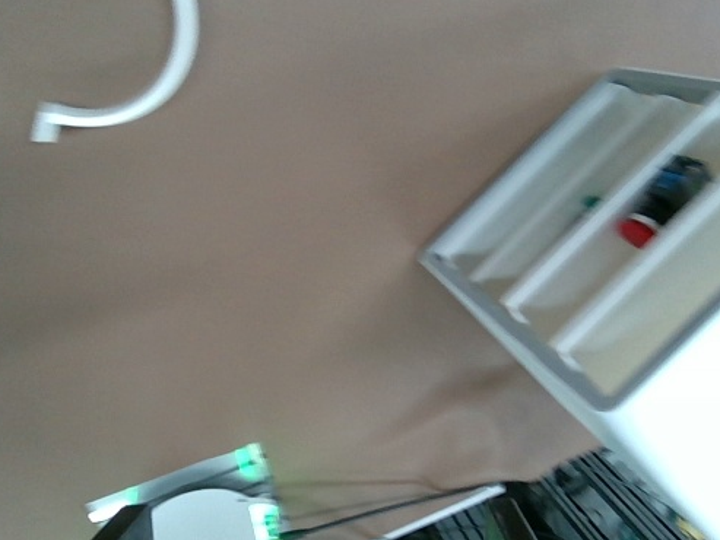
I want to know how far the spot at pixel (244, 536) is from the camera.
Approximately 62.6 cm.
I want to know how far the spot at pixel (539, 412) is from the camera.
Approximately 81.0 cm.
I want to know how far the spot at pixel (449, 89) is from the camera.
Approximately 54.4 cm.
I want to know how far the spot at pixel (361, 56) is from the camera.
Approximately 50.4 cm.
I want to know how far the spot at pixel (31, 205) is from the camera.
Approximately 45.9 cm.
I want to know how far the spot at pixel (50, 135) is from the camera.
Approximately 43.5 cm.
